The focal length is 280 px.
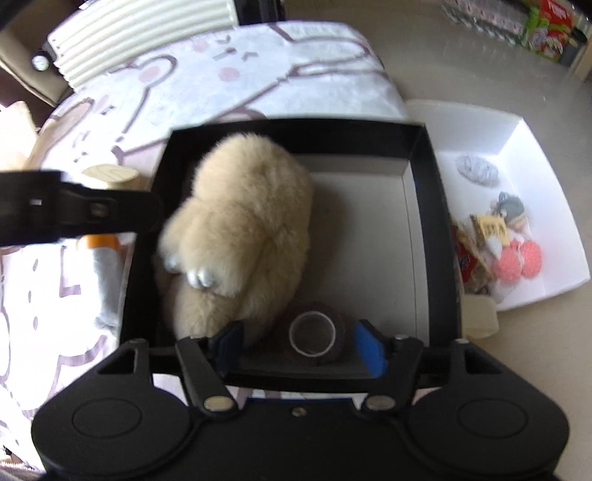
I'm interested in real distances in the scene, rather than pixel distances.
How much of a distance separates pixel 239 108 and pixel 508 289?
1.496 ft

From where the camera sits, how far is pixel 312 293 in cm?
20.3

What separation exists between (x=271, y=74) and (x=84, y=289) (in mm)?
328

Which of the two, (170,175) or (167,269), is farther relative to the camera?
(170,175)

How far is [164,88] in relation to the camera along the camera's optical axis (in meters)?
0.318

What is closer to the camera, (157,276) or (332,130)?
(157,276)

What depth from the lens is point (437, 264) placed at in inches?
6.30

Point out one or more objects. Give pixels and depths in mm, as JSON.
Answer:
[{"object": "brown tape roll", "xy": [315, 333], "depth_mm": 174}]

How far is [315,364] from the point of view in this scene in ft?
0.559

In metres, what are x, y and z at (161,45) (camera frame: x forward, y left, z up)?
(0.362, 0.270, 0.408)

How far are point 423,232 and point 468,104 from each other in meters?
0.574

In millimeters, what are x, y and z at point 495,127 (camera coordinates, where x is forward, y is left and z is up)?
(370, -354, 235)

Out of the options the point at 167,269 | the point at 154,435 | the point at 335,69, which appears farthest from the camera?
the point at 335,69

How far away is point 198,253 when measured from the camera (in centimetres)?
14.5

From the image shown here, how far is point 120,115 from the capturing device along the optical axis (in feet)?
1.019

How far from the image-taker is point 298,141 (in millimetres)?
203

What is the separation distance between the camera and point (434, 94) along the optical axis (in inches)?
20.28

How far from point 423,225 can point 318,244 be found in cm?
8.3
